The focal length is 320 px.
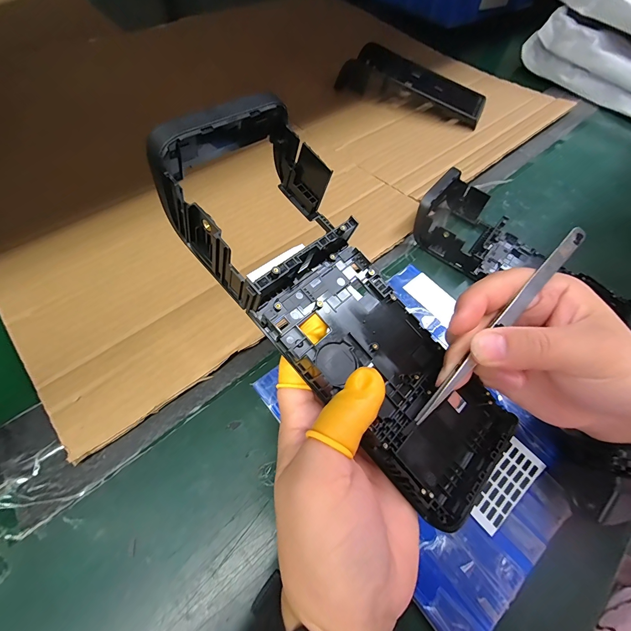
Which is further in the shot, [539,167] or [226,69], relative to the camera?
[226,69]

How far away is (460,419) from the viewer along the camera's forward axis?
17.7 cm

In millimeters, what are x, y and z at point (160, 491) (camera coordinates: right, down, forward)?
(-101, 115, 211)

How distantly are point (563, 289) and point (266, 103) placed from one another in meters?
0.173

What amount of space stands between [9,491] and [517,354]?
0.304 meters

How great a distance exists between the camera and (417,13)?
2.281ft

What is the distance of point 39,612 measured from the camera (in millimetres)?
180

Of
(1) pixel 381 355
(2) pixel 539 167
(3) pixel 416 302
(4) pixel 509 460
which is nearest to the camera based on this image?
(1) pixel 381 355

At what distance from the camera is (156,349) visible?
10.00 inches

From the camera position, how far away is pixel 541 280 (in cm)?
16.5

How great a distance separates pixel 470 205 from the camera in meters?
0.347

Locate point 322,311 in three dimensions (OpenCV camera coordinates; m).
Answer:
(0.004, -0.002, 0.173)

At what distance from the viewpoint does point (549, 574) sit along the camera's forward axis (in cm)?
21.8

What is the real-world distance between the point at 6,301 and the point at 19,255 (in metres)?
0.057

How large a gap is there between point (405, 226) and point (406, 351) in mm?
193

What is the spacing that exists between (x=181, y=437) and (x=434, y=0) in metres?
0.894

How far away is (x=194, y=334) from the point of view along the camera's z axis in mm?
262

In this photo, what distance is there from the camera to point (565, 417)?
17.5cm

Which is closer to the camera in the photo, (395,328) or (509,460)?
(395,328)

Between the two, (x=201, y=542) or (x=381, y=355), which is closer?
(x=381, y=355)

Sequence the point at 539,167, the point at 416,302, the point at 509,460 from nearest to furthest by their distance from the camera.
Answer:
the point at 509,460 < the point at 416,302 < the point at 539,167

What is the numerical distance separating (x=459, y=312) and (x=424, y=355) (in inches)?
1.44

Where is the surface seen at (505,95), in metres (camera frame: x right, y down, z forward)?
(0.312, -0.361, 0.533)
